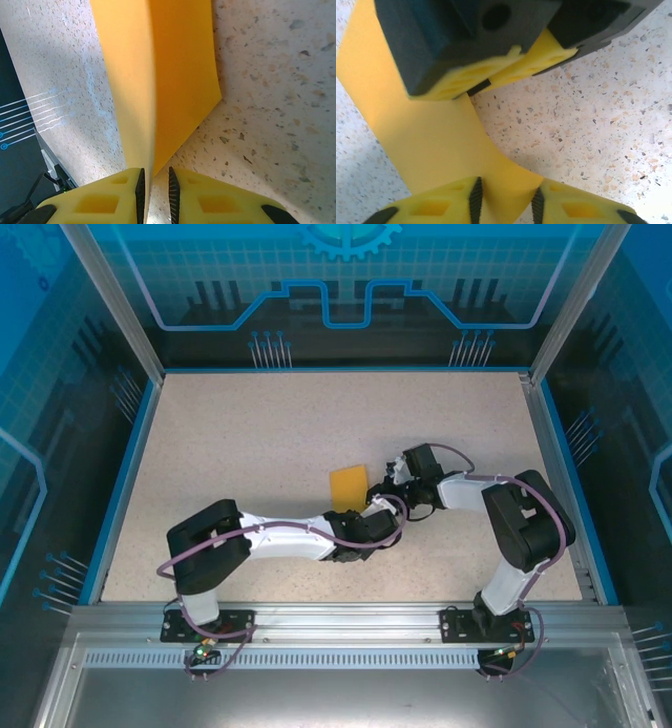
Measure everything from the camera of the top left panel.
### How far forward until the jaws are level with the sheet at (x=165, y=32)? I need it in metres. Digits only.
0.019

